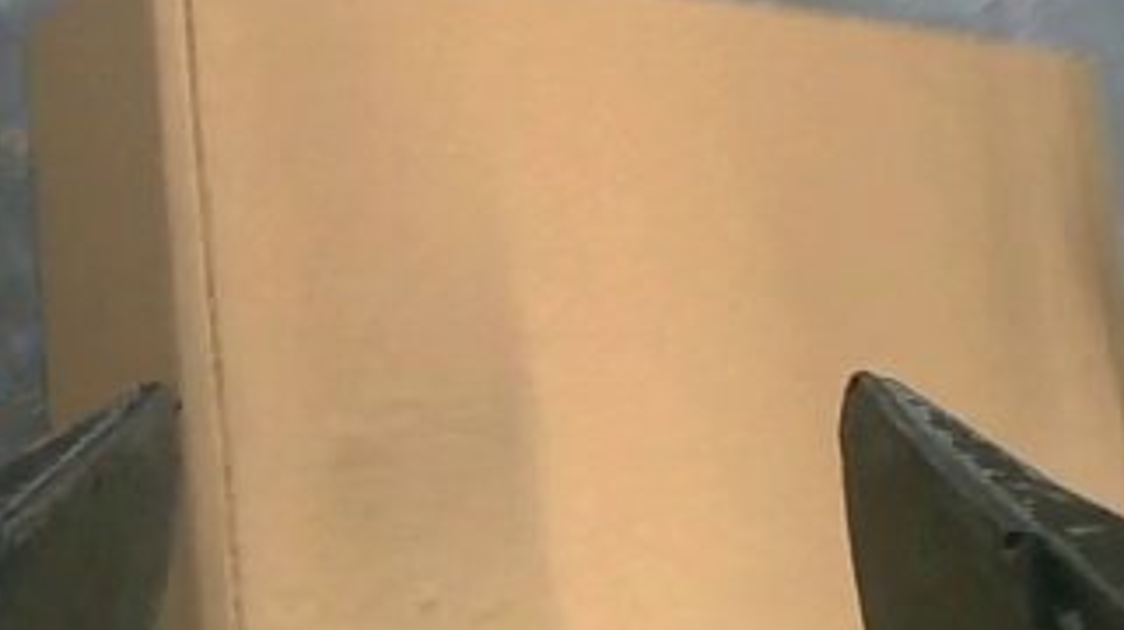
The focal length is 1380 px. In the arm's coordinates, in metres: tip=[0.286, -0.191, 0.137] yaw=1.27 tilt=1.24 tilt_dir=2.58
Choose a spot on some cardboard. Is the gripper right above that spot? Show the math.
Cardboard: pixel (509, 267)
Where the gripper would land: (246, 473)
Gap right in the picture ≈ 0.047 m
Gap up in the picture ≈ 0.038 m
Picture right, in the arm's axes = (cos(yaw), sin(yaw)) = (cos(1.27), sin(1.27)) = (0.296, 0.955)
Picture up, in the arm's axes = (-sin(yaw), cos(yaw)) = (-0.955, 0.296)
Move = gap right × picture right + gap up × picture up = 0.047 × (0.296, 0.955) + 0.038 × (-0.955, 0.296) = (-0.022, 0.056) m
Goal = tip + move = (0.286, -0.191) + (-0.022, 0.056) = (0.264, -0.135) m
Distance to move = √((-0.022)² + 0.056²) = 0.060 m
Lined up (within 0.02 m)? 0.060 ≥ 0.02, so no
